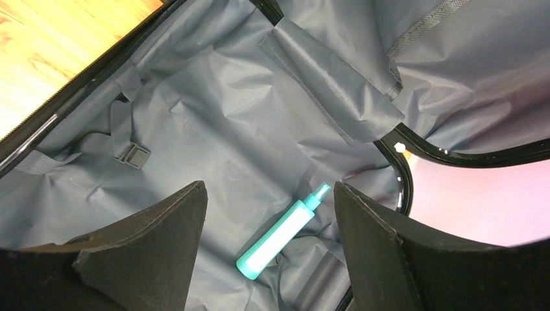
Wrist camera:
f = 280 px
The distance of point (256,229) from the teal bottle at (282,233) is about 4.4 cm.
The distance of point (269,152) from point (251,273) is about 17.7 cm.
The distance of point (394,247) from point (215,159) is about 32.2 cm.
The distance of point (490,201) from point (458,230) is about 7.2 cm.
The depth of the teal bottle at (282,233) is 39.9 cm.
